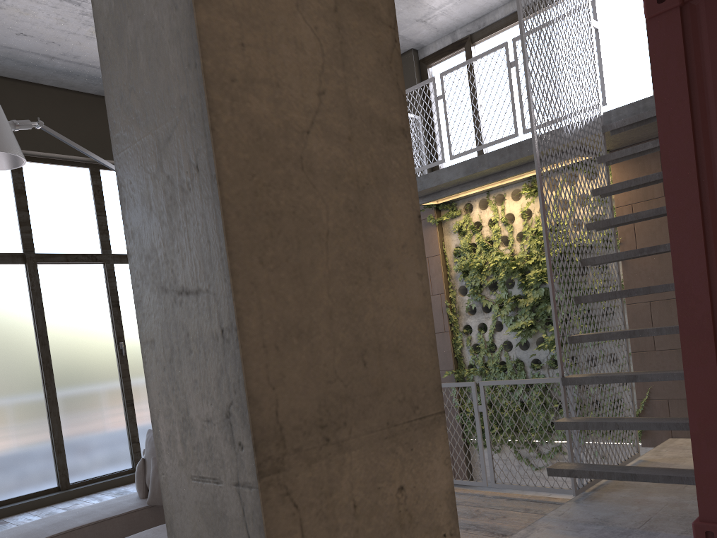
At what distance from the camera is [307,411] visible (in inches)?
42.2

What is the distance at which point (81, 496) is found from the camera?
7361 mm

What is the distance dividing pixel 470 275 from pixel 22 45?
5.70 m

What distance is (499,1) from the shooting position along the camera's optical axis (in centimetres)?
764

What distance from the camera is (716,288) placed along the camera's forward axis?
10.4 feet

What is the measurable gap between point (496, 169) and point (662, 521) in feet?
13.1

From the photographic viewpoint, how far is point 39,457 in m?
7.31

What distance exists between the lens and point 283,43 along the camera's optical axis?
3.89 ft

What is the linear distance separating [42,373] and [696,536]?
7.19 m

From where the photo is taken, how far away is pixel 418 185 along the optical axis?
7318 millimetres

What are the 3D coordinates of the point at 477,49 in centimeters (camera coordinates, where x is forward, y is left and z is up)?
(799, -145, 262)

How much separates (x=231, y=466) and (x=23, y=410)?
24.5 feet

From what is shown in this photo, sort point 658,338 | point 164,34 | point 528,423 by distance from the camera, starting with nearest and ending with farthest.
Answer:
point 164,34
point 658,338
point 528,423

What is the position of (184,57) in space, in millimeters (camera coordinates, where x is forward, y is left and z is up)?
(1079, 286, 341)

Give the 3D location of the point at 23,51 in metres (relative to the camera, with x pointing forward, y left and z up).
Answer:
(7.31, 3.71, 2.37)

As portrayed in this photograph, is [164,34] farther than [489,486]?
No

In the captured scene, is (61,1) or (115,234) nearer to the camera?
(61,1)

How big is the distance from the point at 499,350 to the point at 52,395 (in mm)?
5574

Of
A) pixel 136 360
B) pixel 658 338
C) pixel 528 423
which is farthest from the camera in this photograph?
pixel 136 360

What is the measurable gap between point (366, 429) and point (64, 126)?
324 inches

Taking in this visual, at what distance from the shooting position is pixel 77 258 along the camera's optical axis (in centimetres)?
809

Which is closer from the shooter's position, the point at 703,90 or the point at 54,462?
the point at 703,90

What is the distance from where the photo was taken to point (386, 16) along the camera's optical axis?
1423 mm
